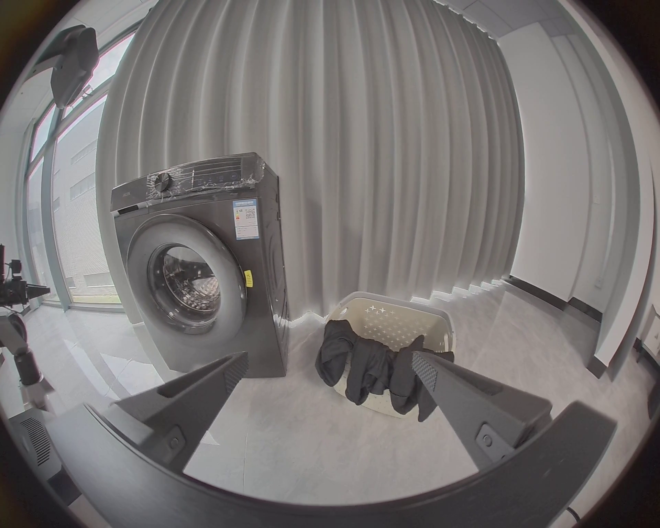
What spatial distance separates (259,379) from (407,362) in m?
0.63

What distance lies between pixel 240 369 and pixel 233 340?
604mm

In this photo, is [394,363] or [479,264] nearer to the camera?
[394,363]

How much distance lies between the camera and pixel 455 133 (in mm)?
916

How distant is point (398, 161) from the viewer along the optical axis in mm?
871

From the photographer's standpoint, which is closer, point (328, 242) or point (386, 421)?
point (386, 421)

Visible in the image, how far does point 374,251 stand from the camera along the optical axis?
108.6 centimetres

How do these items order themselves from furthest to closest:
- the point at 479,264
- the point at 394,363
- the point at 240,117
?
1. the point at 479,264
2. the point at 240,117
3. the point at 394,363

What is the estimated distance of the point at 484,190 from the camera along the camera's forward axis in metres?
1.04

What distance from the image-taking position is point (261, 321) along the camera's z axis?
0.56 m

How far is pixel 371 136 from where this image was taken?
0.82 meters

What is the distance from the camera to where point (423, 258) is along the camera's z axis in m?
1.17

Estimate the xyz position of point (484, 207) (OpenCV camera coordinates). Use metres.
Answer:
(1.191, -0.440, 1.080)

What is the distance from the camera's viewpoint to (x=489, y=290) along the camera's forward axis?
52.74 inches

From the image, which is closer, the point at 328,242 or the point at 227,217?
the point at 227,217

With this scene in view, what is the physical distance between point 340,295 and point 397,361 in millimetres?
795

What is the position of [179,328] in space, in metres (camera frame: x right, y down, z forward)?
(-0.549, 0.236, 0.510)

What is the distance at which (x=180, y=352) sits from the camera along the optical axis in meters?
0.57

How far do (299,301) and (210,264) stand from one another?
665 millimetres

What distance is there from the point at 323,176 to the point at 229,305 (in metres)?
0.71

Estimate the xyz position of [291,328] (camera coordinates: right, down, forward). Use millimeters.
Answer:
(-229, 384, 1017)

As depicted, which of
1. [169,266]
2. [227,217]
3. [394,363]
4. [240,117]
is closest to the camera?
[394,363]

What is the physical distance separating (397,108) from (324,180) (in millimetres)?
613
